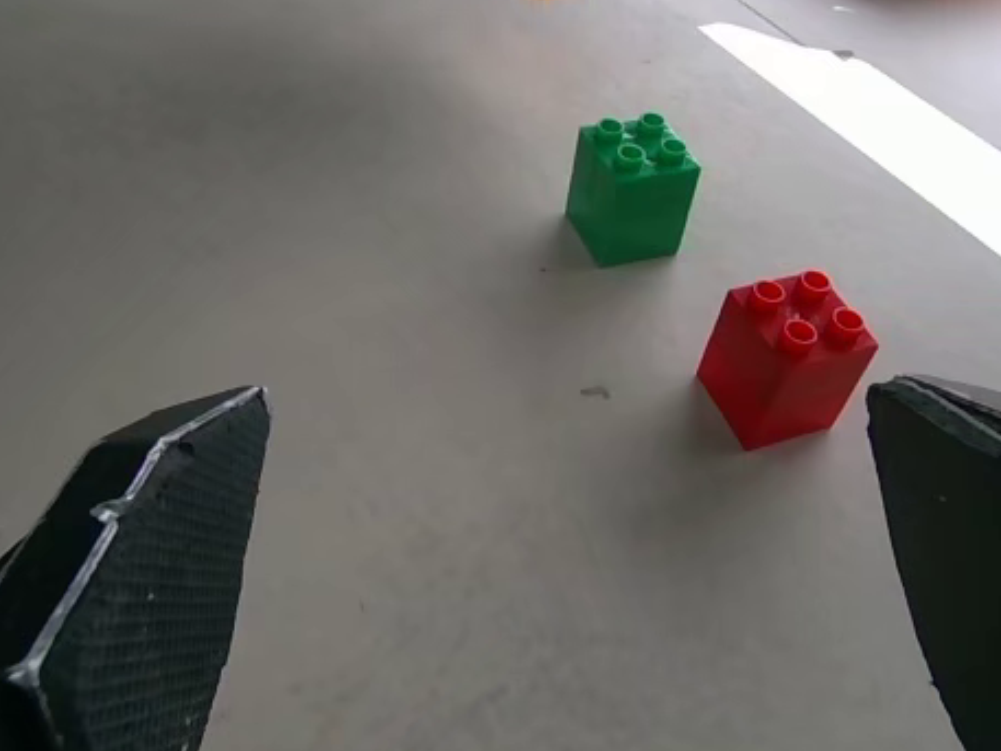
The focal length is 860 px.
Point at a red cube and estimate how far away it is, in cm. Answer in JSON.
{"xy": [785, 360], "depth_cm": 22.1}
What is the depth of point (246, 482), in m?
0.093
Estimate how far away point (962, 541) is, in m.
0.078
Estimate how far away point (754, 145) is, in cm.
35.2
